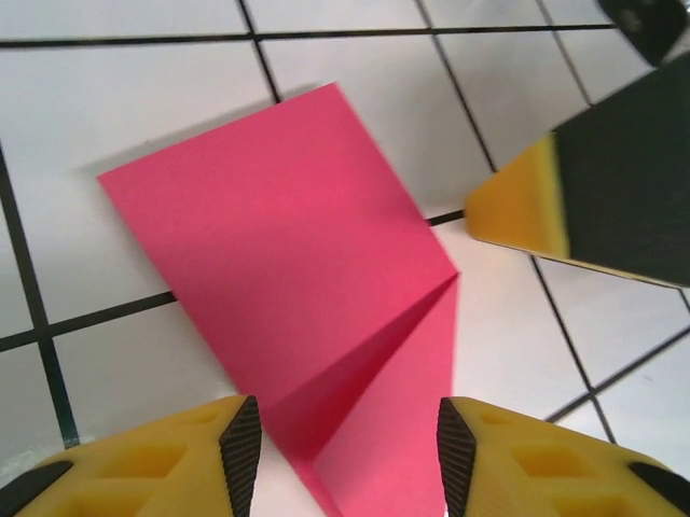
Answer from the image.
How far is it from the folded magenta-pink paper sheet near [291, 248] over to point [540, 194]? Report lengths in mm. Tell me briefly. Around 86 mm, point to point.
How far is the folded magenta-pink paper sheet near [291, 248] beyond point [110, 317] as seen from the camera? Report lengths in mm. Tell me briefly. 25 mm, approximately.
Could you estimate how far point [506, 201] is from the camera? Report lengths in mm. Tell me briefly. 139 mm.
